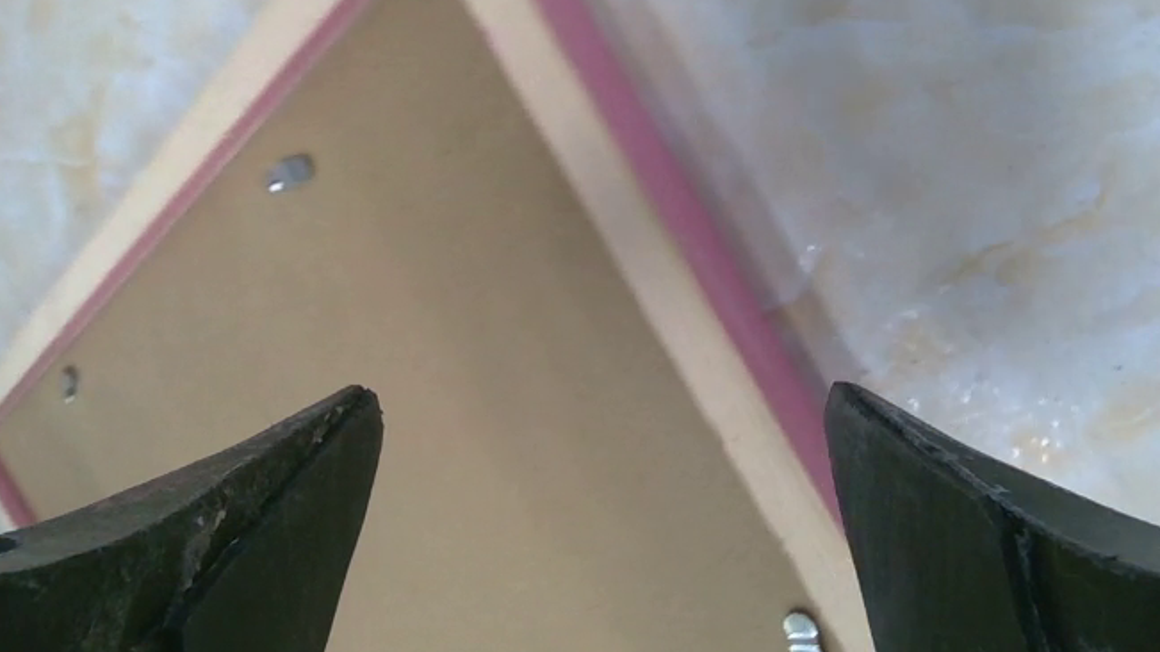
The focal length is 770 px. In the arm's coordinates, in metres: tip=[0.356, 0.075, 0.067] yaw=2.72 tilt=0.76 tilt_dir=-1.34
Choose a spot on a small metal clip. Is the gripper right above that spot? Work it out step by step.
Small metal clip: at (802, 633)
Where the gripper would land: (704, 327)
Offset right in the image ≈ 0.030 m
Offset up in the image ≈ -0.082 m
Image right, in the arm's axes = (cos(yaw), sin(yaw)) = (cos(2.72), sin(2.72)) = (-0.912, 0.409)
Image up, in the arm's axes = (-sin(yaw), cos(yaw)) = (-0.409, -0.912)
Move = offset right * image right + offset up * image up = 0.030 * (-0.912, 0.409) + (-0.082) * (-0.409, -0.912) = (0.006, 0.087) m
New position = tip + move = (0.356, 0.075) + (0.006, 0.087) = (0.362, 0.162) m
Length of the move = sqrt(0.006^2 + 0.087^2) = 0.087 m
Lined up (within 0.02 m)? 0.087 >= 0.02, so no
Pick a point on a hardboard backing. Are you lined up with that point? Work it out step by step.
Hardboard backing: at (572, 585)
Where the gripper would land: (704, 327)
Offset right in the image ≈ -0.042 m
Offset up in the image ≈ -0.094 m
Image right, in the arm's axes = (cos(yaw), sin(yaw)) = (cos(2.72), sin(2.72)) = (-0.912, 0.409)
Image up, in the arm's axes = (-sin(yaw), cos(yaw)) = (-0.409, -0.912)
Move = offset right * image right + offset up * image up = -0.042 * (-0.912, 0.409) + (-0.094) * (-0.409, -0.912) = (0.077, 0.069) m
New position = tip + move = (0.356, 0.075) + (0.077, 0.069) = (0.433, 0.144) m
Length of the move = sqrt(0.077^2 + 0.069^2) = 0.103 m
Lined up (within 0.02 m)? 0.103 >= 0.02, so no
